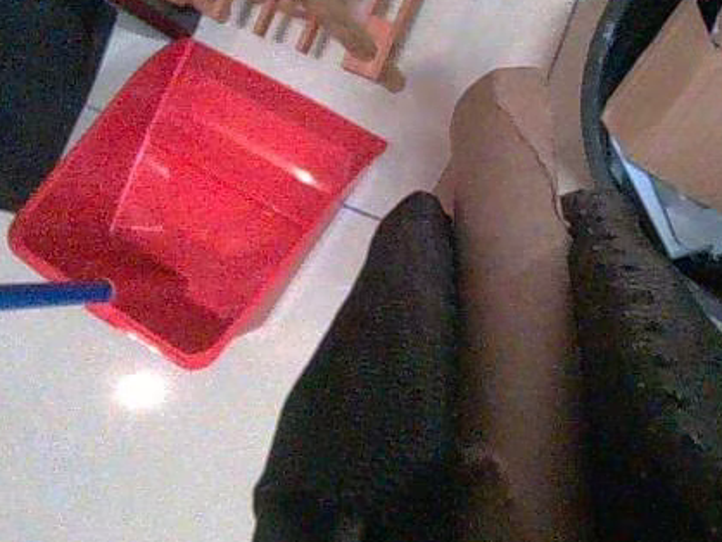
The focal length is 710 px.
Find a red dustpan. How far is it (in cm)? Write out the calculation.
Position in the image: (201, 201)
Opposite edges: (92, 122), (296, 267)
Size in pixels = √((296 − 92)² + (267 − 122)²) = 250 px
Real size ≈ 24.9 cm
Depth = focal length × real size ÷ size in pixels = 710 × 24.9 ÷ 250 = 70.7 cm
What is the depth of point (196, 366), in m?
0.549
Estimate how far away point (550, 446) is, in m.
0.066
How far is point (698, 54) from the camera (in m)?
0.491
